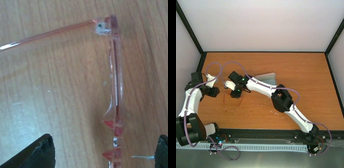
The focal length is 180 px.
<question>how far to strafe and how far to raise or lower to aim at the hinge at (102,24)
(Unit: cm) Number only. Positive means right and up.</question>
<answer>[0, 5]</answer>
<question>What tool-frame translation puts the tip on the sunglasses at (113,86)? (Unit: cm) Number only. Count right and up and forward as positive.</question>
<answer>[1, 1, 5]</answer>
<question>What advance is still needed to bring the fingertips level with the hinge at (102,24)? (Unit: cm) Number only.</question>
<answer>7</answer>
